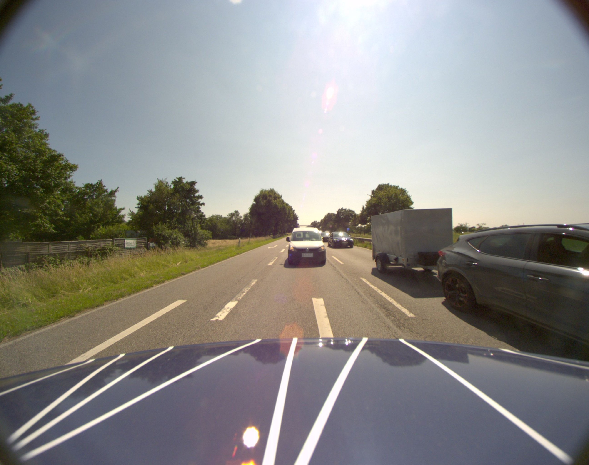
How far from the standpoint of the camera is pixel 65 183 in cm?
977

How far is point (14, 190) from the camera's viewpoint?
8.96m

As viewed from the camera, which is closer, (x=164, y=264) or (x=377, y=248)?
(x=377, y=248)

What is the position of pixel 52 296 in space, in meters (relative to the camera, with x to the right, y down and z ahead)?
(-6.67, 1.70, 5.68)

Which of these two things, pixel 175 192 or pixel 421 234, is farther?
pixel 175 192

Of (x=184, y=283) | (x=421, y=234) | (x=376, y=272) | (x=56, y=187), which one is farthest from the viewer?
(x=56, y=187)

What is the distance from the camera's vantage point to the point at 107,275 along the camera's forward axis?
7627 mm

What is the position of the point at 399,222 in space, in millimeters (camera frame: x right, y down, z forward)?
(3242, -371, 6432)

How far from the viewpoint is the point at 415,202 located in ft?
157

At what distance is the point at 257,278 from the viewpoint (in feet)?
24.4

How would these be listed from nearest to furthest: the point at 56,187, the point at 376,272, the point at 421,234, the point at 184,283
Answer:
1. the point at 421,234
2. the point at 184,283
3. the point at 376,272
4. the point at 56,187

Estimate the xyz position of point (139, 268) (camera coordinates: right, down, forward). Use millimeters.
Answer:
(-6884, 1486, 9114)

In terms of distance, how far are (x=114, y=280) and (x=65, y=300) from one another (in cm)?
180

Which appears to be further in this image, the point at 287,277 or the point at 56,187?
the point at 56,187

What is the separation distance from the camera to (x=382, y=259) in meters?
7.36

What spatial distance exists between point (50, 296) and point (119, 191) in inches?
1495

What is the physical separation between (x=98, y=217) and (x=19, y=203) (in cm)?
2226

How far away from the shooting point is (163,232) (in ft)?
68.4

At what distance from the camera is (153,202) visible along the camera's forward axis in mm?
29059

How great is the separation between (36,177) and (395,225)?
16074 mm

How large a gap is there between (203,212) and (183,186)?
14.8ft

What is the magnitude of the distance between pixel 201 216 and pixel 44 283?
27.7 m

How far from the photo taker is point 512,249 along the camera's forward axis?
9.94 feet
